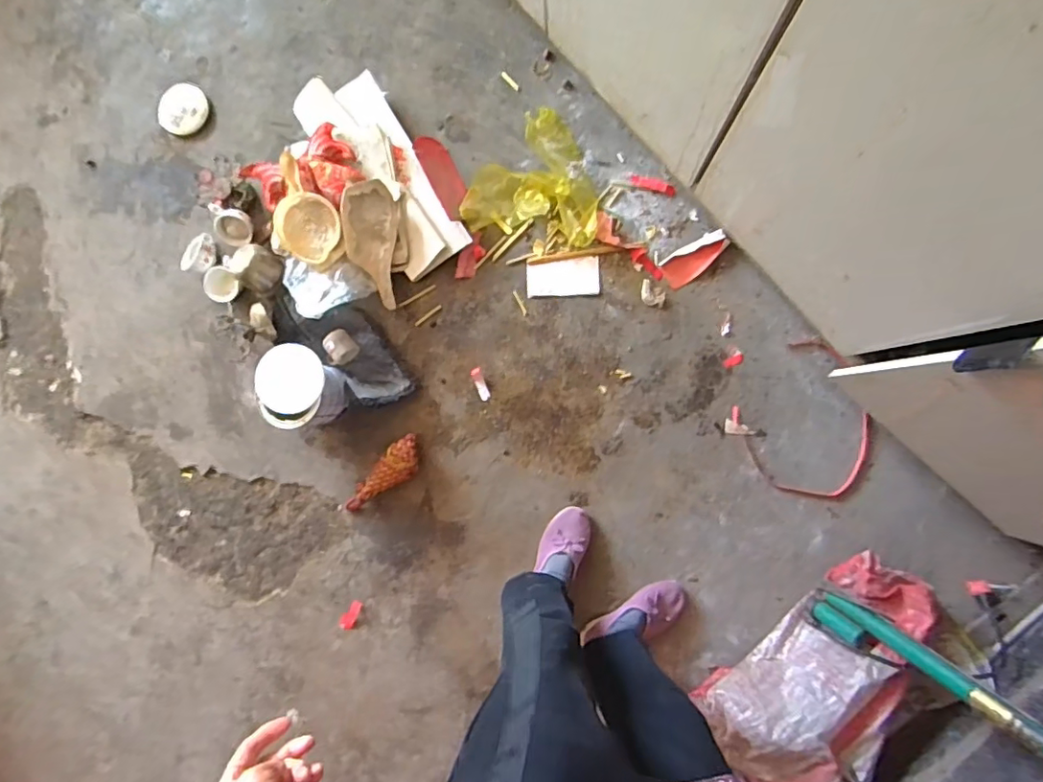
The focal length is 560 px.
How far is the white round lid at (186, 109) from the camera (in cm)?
126.3
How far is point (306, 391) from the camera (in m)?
1.072
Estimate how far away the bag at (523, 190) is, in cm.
116.4
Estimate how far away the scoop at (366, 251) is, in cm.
115.3
